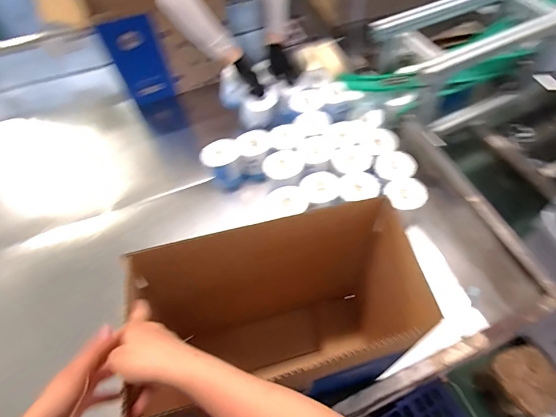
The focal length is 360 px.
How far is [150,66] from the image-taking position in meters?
1.271

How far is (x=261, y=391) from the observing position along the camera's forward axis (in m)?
0.339

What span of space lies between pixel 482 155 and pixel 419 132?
4.541 feet

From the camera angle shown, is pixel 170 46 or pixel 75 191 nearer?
pixel 170 46

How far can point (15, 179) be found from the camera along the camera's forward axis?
1.349 meters

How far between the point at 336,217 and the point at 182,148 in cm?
80.5

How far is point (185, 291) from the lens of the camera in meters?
0.703

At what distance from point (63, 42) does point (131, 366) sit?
1437mm

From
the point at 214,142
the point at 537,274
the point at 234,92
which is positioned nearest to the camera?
the point at 537,274

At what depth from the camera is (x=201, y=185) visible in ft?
3.888

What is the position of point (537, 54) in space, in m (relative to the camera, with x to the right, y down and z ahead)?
(0.927, -0.548, 1.232)

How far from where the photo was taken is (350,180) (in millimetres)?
999

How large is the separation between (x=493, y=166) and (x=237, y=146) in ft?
5.950

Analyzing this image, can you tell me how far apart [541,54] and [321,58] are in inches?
33.15

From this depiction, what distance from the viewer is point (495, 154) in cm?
212.4

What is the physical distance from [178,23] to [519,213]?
7.142 feet

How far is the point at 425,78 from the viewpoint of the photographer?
108.5cm

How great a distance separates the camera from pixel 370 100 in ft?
3.726

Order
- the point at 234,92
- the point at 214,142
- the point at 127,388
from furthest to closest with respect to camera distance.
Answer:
the point at 234,92 → the point at 214,142 → the point at 127,388

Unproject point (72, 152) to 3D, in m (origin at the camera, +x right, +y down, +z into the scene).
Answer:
(-0.726, -0.199, 1.365)

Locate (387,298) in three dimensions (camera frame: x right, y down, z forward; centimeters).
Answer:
(18.6, 15.3, 59.8)

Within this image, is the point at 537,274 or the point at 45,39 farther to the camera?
the point at 45,39
